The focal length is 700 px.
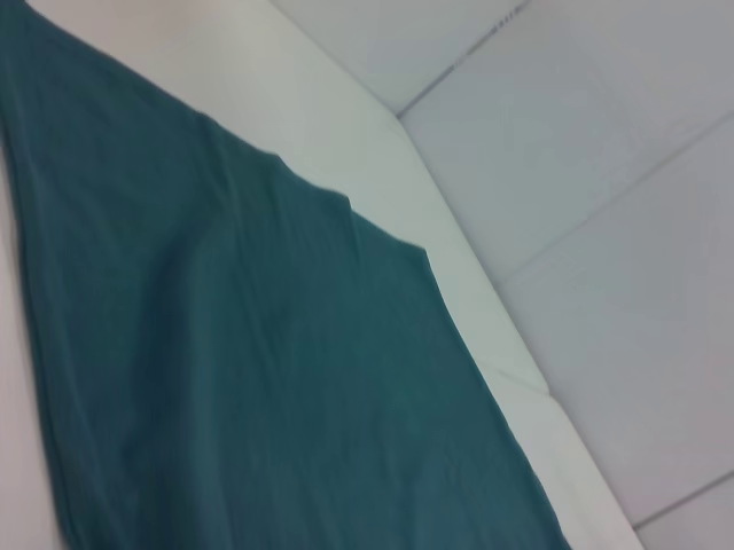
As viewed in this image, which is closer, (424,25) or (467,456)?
(467,456)

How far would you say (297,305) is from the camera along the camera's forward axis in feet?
1.650

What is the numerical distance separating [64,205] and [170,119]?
6.98 inches

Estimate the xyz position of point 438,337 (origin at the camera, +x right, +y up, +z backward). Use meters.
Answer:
(0.080, -0.059, -0.706)

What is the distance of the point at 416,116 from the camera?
4.095 feet

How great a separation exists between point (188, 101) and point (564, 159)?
0.668 meters

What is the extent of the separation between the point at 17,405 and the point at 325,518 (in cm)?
17.4

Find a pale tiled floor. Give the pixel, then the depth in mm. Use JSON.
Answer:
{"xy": [621, 172], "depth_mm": 1008}

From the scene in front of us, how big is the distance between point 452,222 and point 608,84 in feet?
1.010

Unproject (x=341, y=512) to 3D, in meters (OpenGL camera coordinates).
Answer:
(-0.010, -0.131, -0.393)

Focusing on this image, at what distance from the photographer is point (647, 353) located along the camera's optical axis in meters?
0.918

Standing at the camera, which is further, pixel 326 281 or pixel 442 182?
pixel 442 182

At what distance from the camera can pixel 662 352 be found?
908 millimetres

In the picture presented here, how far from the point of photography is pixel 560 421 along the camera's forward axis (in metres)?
0.901

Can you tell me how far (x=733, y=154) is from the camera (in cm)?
93.0

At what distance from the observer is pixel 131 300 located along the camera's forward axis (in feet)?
1.169

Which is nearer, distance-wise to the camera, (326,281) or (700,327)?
(326,281)

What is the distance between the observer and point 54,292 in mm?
318
